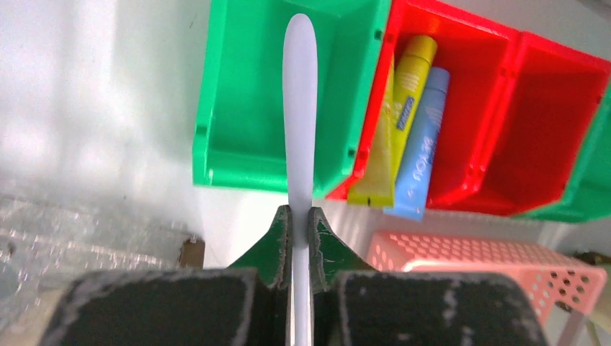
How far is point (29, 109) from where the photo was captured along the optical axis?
0.247 meters

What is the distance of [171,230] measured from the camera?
0.304 meters

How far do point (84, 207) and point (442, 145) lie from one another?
0.343 m

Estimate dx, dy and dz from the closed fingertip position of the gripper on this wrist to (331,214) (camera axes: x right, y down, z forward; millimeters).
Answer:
(28, 27, 198)

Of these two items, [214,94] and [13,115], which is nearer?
[214,94]

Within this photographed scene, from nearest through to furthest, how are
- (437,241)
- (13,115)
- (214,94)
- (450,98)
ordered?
1. (214,94)
2. (13,115)
3. (450,98)
4. (437,241)

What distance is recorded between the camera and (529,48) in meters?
0.267

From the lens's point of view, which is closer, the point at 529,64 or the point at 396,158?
the point at 396,158

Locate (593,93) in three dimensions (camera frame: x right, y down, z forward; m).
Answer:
(0.278, -0.078, 0.299)

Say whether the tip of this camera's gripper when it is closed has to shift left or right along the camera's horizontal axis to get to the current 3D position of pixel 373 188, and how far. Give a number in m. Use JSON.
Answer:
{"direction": "right", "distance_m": 0.059}

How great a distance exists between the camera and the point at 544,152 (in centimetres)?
33.5

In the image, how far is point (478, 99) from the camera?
27.7cm

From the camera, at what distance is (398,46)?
0.298m

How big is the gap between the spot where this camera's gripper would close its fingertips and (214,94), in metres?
0.110

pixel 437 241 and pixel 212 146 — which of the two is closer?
pixel 212 146

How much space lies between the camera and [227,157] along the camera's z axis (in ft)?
0.940

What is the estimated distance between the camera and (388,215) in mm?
368

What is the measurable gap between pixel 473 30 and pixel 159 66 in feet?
0.863

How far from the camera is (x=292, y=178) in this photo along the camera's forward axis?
4.54 inches

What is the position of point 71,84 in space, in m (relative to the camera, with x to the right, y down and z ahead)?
(-0.192, -0.072, 0.250)

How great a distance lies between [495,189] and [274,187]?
0.278m

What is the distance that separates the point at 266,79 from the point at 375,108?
108 millimetres

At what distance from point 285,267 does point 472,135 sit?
26.1cm

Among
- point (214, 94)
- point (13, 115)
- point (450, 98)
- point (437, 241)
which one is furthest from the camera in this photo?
point (437, 241)

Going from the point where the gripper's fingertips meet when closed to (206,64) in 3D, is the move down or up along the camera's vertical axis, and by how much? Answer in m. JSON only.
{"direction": "up", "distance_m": 0.090}

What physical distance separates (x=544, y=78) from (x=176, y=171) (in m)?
0.406

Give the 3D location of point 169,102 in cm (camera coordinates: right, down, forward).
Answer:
(-12.2, -6.2, 27.2)
